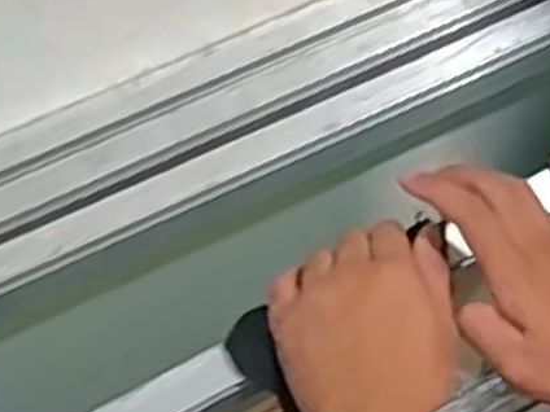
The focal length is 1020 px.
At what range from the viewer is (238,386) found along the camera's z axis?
22.07 inches

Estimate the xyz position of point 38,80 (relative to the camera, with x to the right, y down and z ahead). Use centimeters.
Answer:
(-13.6, -7.2, 63.5)

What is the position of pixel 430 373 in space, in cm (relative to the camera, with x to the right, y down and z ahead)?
(7.8, 8.5, 50.8)

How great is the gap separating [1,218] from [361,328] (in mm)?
249

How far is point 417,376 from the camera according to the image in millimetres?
504

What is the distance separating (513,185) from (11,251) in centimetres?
29.6

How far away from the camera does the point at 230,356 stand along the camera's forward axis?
560 millimetres

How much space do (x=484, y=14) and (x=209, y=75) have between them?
17.9 cm

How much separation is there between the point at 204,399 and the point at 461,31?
283 mm

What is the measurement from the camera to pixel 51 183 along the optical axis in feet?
2.148

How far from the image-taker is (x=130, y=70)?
0.659 metres

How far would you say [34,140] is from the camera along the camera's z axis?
656 millimetres

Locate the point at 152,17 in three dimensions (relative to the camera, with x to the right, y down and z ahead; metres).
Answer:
(-0.070, -0.110, 0.635)

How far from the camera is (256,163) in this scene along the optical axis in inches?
25.55

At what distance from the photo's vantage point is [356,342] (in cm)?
51.0

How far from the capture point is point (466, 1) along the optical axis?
65.7cm
